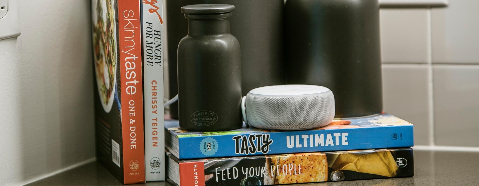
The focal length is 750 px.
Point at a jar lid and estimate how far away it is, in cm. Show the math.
Position in the image: (207, 8)
Edge pixels: (181, 9), (234, 8)
Size in pixels = √((234 − 181)² + (9 − 8)²) = 53 px
Actual size ≈ 5.7 cm
Distance = focal length × actual size ÷ size in pixels = 750 × 5.7 ÷ 53 = 80.7 cm
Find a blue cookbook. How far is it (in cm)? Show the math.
Position in the image: (291, 140)
Edge pixels: (166, 146), (412, 132)
Size in pixels = √((412 − 166)² + (146 − 132)²) = 246 px
Actual size ≈ 26.7 cm
Distance = focal length × actual size ÷ size in pixels = 750 × 26.7 ÷ 246 = 81.4 cm
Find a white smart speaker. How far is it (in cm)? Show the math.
Position in the image: (288, 107)
Edge pixels: (241, 107), (333, 105)
Size in pixels = √((333 − 241)² + (107 − 105)²) = 92 px
Actual size ≈ 9.8 cm
Distance = focal length × actual size ÷ size in pixels = 750 × 9.8 ÷ 92 = 79.9 cm
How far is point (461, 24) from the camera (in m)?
0.978
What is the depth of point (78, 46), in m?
0.924
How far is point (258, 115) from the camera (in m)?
0.809
